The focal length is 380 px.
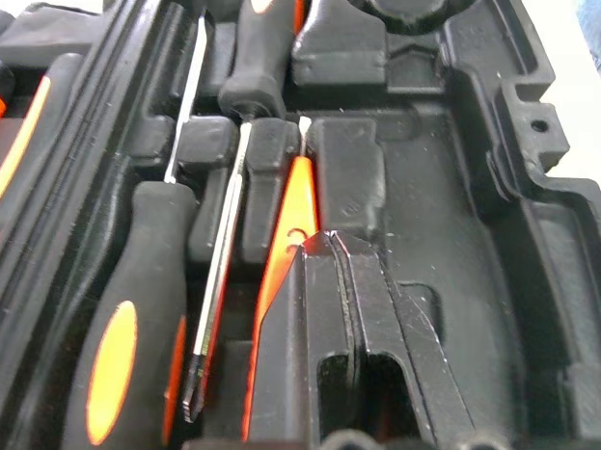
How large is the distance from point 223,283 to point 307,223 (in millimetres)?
29

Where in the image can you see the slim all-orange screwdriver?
(280,272)

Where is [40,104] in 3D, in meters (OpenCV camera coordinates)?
(-0.090, -0.042, 0.131)

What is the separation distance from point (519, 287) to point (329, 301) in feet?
0.180

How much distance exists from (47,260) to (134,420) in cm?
4.8

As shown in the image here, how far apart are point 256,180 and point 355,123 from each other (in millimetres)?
37

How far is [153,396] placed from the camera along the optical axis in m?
0.088

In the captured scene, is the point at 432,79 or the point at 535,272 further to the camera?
the point at 432,79

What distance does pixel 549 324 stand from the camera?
0.301 feet

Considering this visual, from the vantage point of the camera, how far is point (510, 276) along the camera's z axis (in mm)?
108

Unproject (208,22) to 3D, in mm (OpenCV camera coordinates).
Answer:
(-39, -87, 163)

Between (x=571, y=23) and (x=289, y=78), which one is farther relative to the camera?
(x=571, y=23)

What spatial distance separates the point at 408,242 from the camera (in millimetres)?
119

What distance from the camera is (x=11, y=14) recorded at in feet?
0.542

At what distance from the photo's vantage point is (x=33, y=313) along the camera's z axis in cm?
9.3

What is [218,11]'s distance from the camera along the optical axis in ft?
0.550

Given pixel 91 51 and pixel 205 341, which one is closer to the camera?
pixel 205 341

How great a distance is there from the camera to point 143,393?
0.285ft
